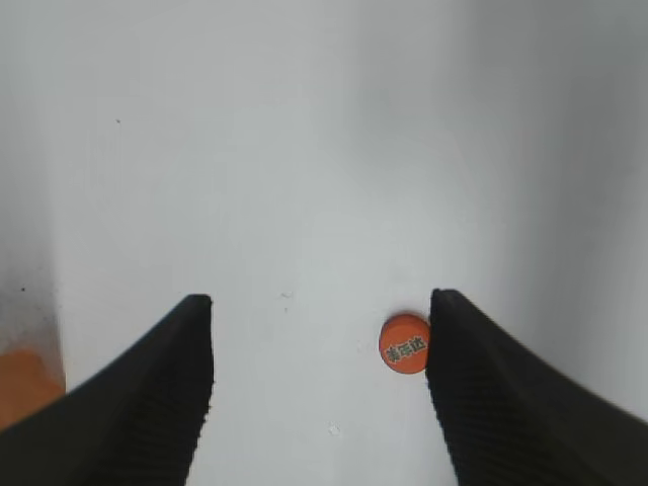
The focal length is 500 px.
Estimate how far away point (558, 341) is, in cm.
25.7
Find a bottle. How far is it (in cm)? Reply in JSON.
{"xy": [22, 389], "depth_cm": 31.2}
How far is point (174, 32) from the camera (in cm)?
27.4
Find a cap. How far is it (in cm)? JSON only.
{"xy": [404, 345], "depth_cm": 27.2}
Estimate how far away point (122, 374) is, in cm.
8.2
